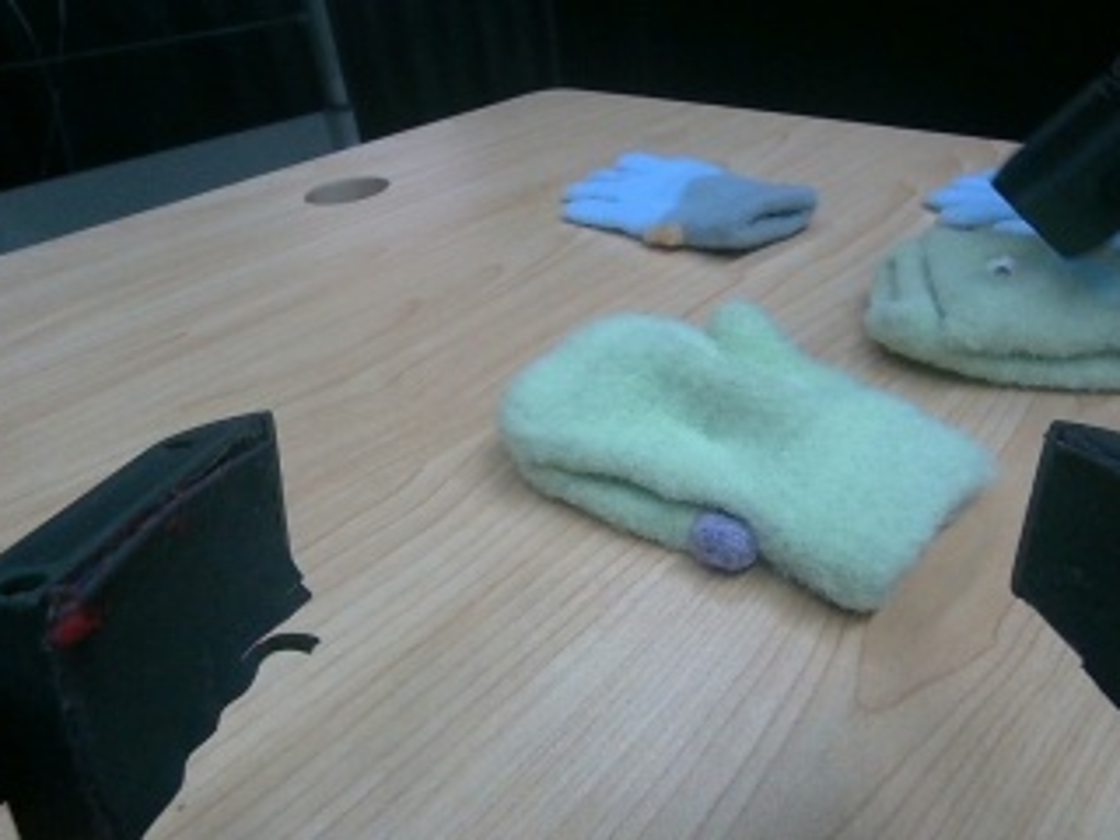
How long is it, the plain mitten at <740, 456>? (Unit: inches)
4.2 in
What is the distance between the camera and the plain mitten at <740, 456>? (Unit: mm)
181 mm
